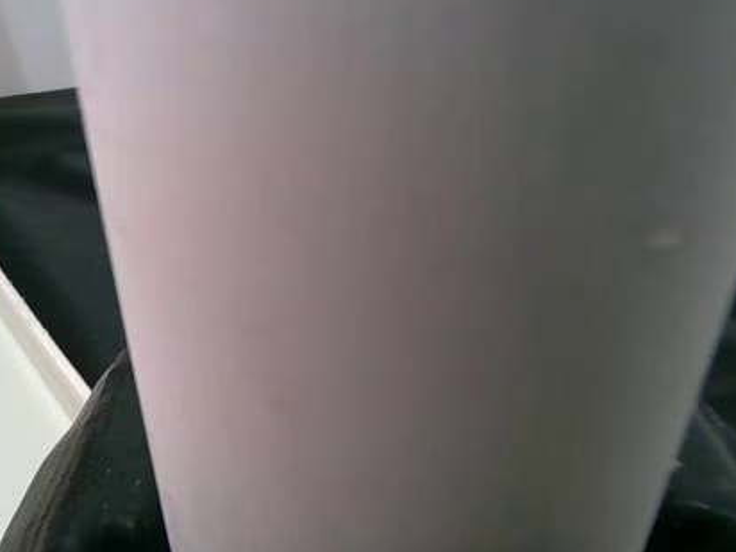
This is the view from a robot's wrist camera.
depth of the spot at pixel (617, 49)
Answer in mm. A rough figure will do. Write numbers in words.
forty-three millimetres

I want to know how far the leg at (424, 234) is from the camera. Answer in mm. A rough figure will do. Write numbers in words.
forty-seven millimetres

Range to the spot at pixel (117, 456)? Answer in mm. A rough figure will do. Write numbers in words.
sixty-one millimetres

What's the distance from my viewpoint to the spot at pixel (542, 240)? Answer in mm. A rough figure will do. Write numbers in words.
forty-eight millimetres

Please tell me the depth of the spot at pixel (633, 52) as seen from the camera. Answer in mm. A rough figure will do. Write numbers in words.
forty-four millimetres

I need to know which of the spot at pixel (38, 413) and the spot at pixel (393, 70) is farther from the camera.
the spot at pixel (38, 413)

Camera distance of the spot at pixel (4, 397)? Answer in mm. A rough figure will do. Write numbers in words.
two hundred eight millimetres

